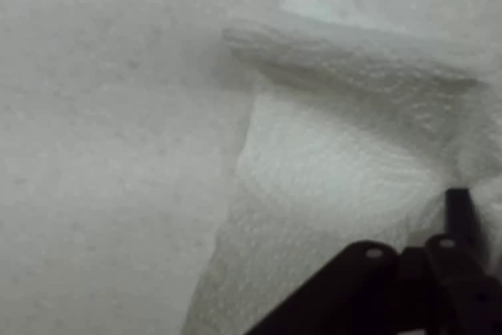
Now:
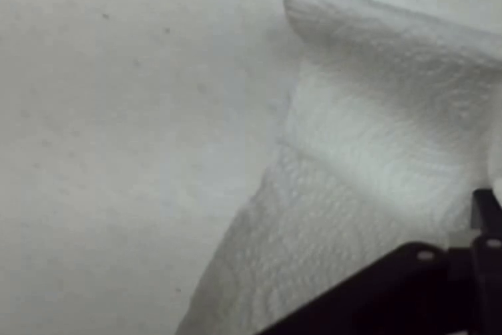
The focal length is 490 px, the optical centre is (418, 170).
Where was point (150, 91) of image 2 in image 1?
out of view
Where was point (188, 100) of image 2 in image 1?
out of view
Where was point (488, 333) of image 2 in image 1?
on the gripper
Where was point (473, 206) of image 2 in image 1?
moved
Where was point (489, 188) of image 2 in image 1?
moved
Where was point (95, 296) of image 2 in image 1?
out of view
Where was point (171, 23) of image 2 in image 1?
out of view
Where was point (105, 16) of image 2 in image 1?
out of view
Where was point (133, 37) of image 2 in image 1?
out of view
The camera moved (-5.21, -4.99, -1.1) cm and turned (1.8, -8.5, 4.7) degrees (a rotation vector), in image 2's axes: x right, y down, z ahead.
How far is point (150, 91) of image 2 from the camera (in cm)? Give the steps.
In image 1: out of view, so can't triangulate
Depth by eye ≈ 18.3 cm
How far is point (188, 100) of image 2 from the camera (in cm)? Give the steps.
In image 1: out of view, so can't triangulate
Depth by eye ≈ 18.1 cm
